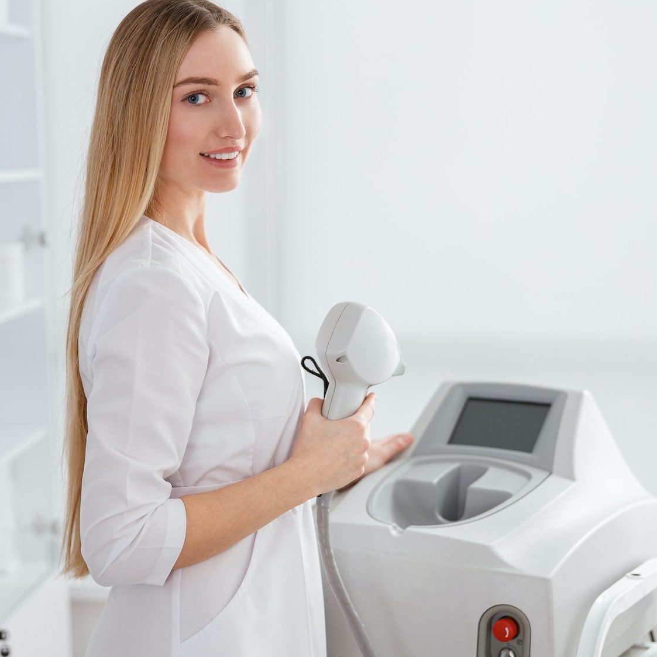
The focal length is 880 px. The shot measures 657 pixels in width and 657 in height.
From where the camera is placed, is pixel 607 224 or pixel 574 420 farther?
pixel 607 224

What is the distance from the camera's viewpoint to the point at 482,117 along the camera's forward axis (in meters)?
2.13

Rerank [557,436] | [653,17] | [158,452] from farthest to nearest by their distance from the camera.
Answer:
[653,17], [557,436], [158,452]

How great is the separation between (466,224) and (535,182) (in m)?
0.19

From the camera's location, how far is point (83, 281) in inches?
43.2

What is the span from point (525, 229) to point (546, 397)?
2.66 feet

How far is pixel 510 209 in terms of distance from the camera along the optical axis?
2149mm

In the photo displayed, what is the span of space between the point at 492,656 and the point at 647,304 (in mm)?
1227

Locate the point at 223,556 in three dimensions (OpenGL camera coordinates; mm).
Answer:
(-127, -276, -1074)

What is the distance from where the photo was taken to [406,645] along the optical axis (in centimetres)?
116

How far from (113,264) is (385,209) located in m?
1.25

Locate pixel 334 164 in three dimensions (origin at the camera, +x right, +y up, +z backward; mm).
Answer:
(16, 416, -2238)

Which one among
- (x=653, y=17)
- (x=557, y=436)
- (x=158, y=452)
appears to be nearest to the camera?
(x=158, y=452)

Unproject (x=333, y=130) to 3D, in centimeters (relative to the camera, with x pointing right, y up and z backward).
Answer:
(1, 50, -223)

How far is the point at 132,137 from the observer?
108 cm

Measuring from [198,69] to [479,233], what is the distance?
121 centimetres

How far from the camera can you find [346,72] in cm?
220

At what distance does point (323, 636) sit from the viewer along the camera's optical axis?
3.77ft

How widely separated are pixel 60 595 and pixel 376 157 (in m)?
1.36

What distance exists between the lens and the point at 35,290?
2223mm

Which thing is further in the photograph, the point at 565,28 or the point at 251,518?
the point at 565,28

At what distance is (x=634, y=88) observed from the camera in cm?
204
